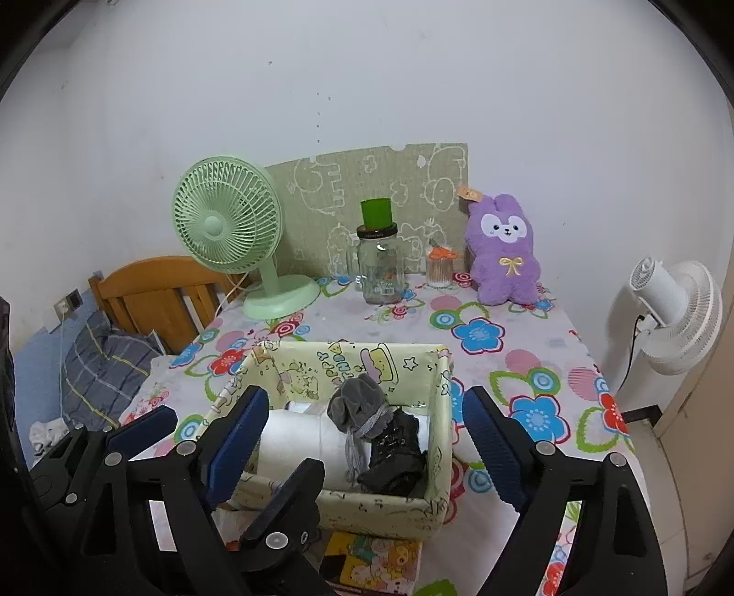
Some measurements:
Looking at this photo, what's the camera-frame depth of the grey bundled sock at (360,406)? approximately 24.4 centimetres
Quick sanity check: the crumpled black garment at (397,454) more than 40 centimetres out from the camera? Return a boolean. false
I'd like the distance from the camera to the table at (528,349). approximately 36.4 centimetres
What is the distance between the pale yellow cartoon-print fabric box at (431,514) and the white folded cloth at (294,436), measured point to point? approximately 14.5 centimetres
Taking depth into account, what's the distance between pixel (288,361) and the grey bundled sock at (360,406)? approximately 9.7 centimetres
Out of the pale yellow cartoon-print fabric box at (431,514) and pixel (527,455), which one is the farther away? the pale yellow cartoon-print fabric box at (431,514)
